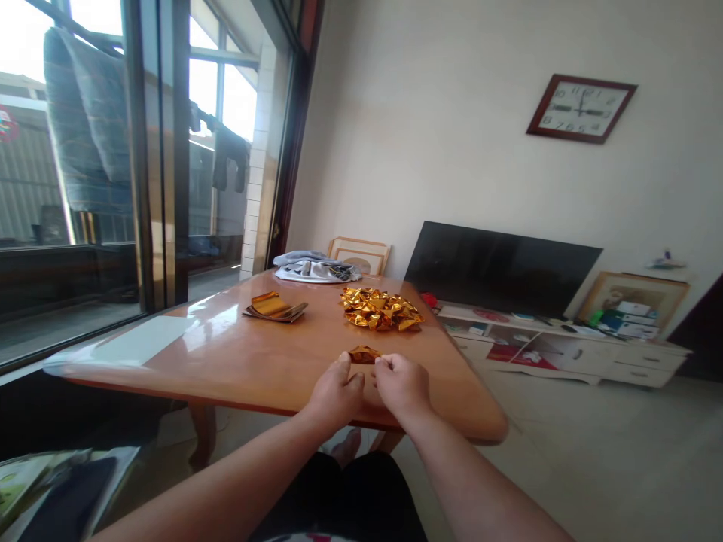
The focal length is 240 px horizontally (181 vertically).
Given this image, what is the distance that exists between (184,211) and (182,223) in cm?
6.1

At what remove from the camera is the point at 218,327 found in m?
0.600

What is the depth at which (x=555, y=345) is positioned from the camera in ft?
6.107

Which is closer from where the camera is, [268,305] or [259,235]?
[268,305]

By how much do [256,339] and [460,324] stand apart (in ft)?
5.289

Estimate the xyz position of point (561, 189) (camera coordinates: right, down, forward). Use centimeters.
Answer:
(132.7, -72.0, 164.9)

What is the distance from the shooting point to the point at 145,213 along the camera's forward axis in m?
0.822

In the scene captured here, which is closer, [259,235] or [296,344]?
[296,344]

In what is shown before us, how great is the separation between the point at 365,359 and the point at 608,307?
8.781 feet

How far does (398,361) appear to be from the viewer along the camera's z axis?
378 mm

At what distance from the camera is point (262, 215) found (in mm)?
1629

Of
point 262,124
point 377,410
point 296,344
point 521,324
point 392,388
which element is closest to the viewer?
point 392,388

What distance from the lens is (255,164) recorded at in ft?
5.198

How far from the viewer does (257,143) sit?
1.553 metres

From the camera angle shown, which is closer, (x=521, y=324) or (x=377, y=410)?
(x=377, y=410)

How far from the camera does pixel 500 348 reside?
189.1 cm

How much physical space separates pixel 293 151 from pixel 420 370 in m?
1.730

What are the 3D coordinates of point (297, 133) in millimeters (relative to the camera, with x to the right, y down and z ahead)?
(-384, -1089, 1476)

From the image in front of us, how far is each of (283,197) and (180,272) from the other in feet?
3.153

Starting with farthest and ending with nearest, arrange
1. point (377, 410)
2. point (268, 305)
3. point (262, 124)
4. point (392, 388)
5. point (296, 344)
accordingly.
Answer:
1. point (262, 124)
2. point (268, 305)
3. point (296, 344)
4. point (377, 410)
5. point (392, 388)

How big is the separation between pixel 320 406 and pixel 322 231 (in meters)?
1.769

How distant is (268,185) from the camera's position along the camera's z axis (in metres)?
1.588

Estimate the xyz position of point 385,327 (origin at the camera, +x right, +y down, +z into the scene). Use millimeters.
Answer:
(70, 224, 709)
